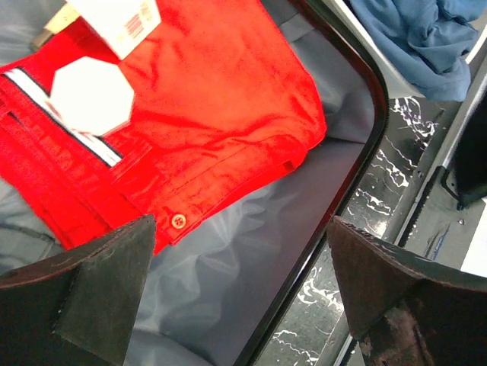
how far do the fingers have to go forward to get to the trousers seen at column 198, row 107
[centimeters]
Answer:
18.3
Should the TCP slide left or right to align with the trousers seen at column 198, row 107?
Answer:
left
